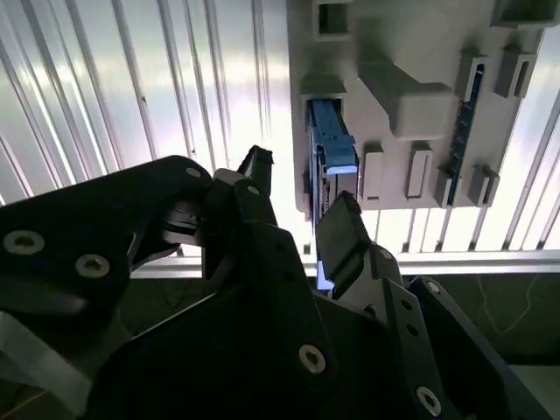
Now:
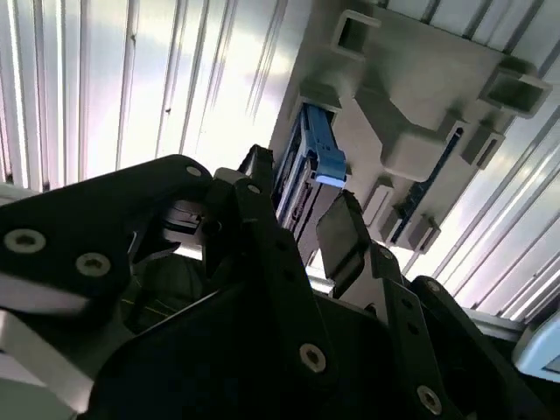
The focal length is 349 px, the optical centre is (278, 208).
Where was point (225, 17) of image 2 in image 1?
[213, 50]
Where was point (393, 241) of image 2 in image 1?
[449, 204]
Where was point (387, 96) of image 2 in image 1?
[390, 63]
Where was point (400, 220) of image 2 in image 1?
[449, 179]
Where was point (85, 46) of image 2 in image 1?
[108, 122]
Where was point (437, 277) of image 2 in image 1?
[516, 226]
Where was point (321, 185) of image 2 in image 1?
[336, 176]
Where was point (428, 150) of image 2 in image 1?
[437, 105]
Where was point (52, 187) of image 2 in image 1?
hidden
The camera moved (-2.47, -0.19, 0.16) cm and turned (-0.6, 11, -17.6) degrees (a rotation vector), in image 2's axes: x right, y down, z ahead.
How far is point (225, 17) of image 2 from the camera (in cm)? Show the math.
Same point in image 1: (213, 50)
Lens distortion: small
With the camera's turn undone = (213, 50) rotated by (0.6, -11, 17.6) degrees = (196, 15)
Shift in x = 196 − 225 = -29 px
Pixels from centre = 196 − 278 = -82 px
Depth = (focal length × move right − pixels from centre × move ahead) ÷ shift = (349 × (-2.47) − (-82) × 0.16) ÷ (-29) = (-862.03 − (-13.12)) ÷ (-29) = -848.91 ÷ (-29) = 29.3 cm
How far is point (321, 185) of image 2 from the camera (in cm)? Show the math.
Same point in image 1: (336, 176)
Lens distortion: small
With the camera's turn undone = (336, 176) rotated by (0.6, -11, 17.6) degrees = (277, 182)
Shift in x = 277 − 321 = -44 px
Pixels from centre = 277 − 278 = -1 px
Depth = (focal length × move right − pixels from centre × move ahead) ÷ shift = (349 × (-2.47) − (-1) × 0.16) ÷ (-44) = (-862.03 − (-0.16)) ÷ (-44) = -861.87 ÷ (-44) = 19.6 cm
